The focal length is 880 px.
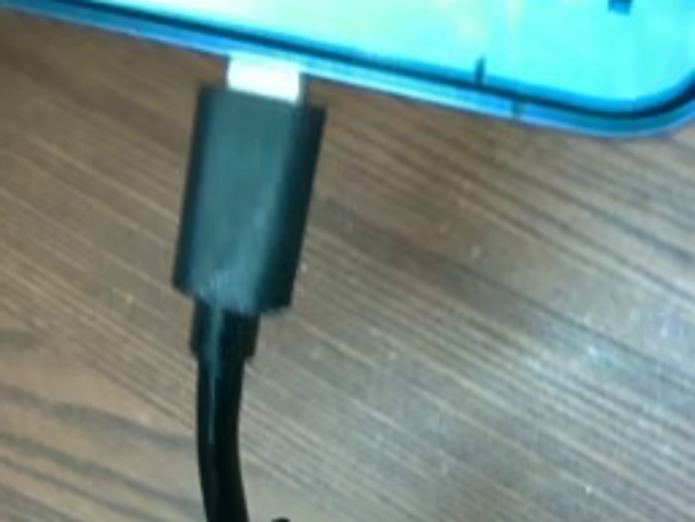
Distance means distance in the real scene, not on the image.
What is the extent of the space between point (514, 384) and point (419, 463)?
38 millimetres

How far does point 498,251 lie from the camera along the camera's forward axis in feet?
0.95

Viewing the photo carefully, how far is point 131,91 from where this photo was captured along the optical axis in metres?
0.32

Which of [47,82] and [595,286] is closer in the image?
[595,286]

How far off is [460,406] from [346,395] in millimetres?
36

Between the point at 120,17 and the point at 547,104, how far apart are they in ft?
0.13

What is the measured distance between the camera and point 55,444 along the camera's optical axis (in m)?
0.30

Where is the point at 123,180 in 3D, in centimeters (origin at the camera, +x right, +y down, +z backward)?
(-8.2, -2.9, -31.4)

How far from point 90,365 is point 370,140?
0.408 ft

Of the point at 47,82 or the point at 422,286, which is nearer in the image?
the point at 422,286

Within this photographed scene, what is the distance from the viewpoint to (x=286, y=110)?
0.08 m

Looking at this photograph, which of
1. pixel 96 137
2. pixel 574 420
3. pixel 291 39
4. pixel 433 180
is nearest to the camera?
pixel 291 39

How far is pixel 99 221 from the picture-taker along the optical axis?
312 mm

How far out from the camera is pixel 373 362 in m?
0.29

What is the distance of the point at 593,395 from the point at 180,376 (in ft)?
0.43

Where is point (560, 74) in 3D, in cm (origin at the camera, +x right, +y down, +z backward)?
(1.7, -1.5, -7.2)

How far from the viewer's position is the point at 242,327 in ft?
0.28

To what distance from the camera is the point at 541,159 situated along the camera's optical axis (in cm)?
29.3

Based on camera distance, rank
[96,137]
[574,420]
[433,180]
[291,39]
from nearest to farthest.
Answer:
[291,39] < [574,420] < [433,180] < [96,137]

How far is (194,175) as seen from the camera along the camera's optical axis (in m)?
0.08

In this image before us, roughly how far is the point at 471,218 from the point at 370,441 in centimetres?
7.9

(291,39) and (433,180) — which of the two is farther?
(433,180)

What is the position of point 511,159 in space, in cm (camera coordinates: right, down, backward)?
(5.3, -3.3, -29.4)
